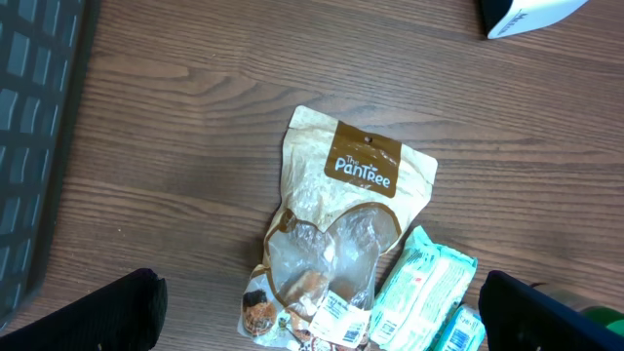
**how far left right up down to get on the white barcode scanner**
right by 18.2 cm and up by 7.8 cm

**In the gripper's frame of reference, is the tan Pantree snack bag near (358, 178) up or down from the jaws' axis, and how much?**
down by 5.5 cm

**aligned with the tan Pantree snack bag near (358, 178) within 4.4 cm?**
no

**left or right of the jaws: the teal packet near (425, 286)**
right

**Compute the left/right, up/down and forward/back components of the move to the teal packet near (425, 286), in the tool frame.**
right by 10.8 cm, down by 15.5 cm and forward by 15.5 cm

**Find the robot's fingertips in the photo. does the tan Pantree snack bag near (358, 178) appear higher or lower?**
higher

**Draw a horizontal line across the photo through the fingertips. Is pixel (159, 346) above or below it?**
below

